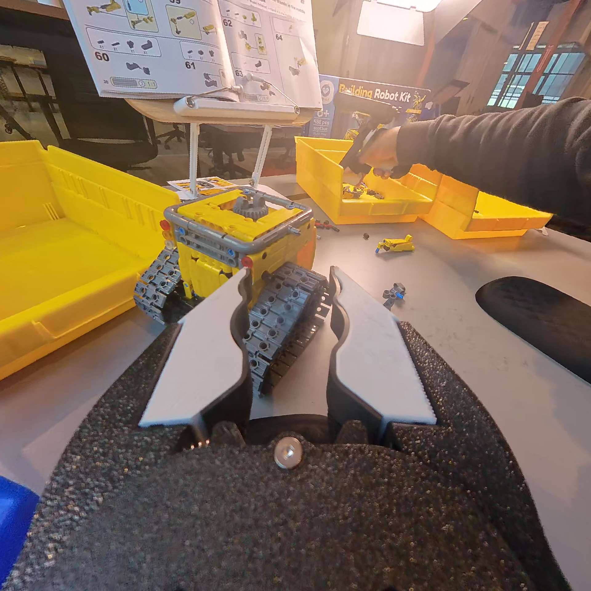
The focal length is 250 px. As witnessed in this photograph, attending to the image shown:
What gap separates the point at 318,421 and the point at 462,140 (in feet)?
1.490

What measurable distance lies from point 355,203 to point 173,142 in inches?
157.81

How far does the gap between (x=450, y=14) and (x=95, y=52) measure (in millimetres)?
741

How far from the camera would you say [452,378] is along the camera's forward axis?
0.073 metres

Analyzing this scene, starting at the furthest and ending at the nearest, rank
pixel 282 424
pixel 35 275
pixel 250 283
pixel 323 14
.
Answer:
1. pixel 323 14
2. pixel 35 275
3. pixel 282 424
4. pixel 250 283

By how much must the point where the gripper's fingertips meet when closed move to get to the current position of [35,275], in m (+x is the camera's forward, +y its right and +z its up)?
(0.125, -0.292, 0.008)

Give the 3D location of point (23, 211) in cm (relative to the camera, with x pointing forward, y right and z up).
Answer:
(34.8, -38.1, 11.8)

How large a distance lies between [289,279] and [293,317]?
31 mm

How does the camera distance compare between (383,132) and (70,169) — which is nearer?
(70,169)

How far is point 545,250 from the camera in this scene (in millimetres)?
482

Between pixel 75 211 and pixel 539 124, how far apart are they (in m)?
0.639

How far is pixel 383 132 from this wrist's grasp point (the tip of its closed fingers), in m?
0.466

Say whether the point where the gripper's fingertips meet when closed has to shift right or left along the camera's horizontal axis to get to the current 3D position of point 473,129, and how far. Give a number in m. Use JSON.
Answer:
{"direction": "right", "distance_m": 0.266}

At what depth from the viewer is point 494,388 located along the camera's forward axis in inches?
9.06

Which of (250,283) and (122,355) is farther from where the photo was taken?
(122,355)

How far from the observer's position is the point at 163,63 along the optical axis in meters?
0.307

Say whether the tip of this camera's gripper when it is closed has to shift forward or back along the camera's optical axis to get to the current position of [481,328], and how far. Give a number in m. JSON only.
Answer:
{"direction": "forward", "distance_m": 0.140}

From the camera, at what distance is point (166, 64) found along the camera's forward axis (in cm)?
30.9

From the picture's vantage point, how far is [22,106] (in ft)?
10.199

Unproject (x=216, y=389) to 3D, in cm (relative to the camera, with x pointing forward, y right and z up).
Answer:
(6.9, -2.2, -2.6)

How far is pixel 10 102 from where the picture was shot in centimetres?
302.3

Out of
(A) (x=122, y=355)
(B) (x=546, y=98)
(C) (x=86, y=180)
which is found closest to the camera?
(A) (x=122, y=355)

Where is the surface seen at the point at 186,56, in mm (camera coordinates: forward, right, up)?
(317, -139, 306)

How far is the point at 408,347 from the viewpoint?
3.30 inches

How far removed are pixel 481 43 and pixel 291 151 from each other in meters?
5.269

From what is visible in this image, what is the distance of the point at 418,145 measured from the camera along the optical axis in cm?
43.1

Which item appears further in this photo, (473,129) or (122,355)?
(473,129)
